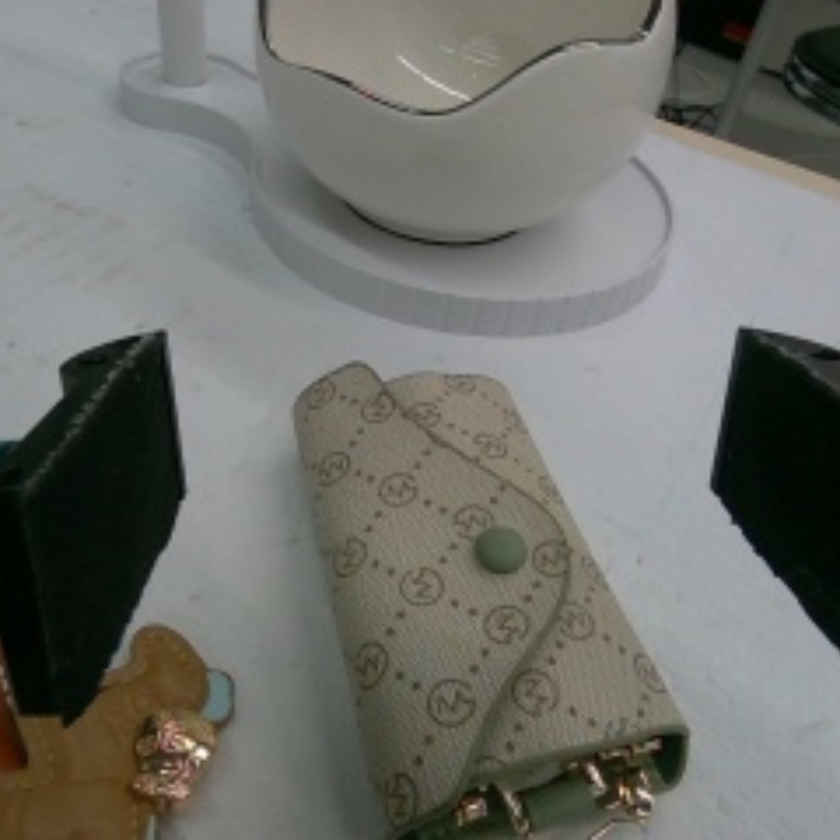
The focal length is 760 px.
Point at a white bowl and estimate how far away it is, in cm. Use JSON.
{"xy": [463, 110], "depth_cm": 20.3}
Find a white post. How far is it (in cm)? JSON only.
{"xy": [180, 61], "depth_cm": 33.2}
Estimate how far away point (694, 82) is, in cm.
216.8
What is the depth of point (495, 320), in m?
0.246
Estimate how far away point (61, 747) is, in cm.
13.6
